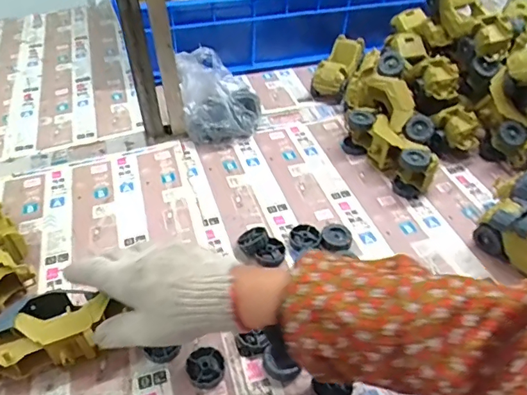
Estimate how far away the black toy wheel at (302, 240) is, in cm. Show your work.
Edge pixels: (288, 238), (320, 238)
Physical span ≈ 4.0 cm
Span in the image = 320 - 288 = 32 px
Focal length ≈ 460 px
Depth = focal length × physical span / span in the image = 460 × 4.0 / 32 = 57.5 cm
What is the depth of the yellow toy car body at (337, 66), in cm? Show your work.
Edge pixels: (353, 39), (320, 98)
Physical span ≈ 12.4 cm
Span in the image = √((353 - 320)² + (98 - 39)²) = 68 px
Depth = focal length × physical span / span in the image = 460 × 12.4 / 68 = 83.9 cm
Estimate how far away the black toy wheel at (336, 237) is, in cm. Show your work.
Edge pixels: (320, 237), (352, 237)
Physical span ≈ 4.0 cm
Span in the image = 352 - 320 = 32 px
Depth = focal length × physical span / span in the image = 460 × 4.0 / 32 = 57.5 cm
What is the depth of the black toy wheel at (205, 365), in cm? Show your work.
Edge pixels: (205, 346), (205, 389)
Physical span ≈ 4.2 cm
Span in the image = 389 - 346 = 43 px
Depth = focal length × physical span / span in the image = 460 × 4.2 / 43 = 44.9 cm
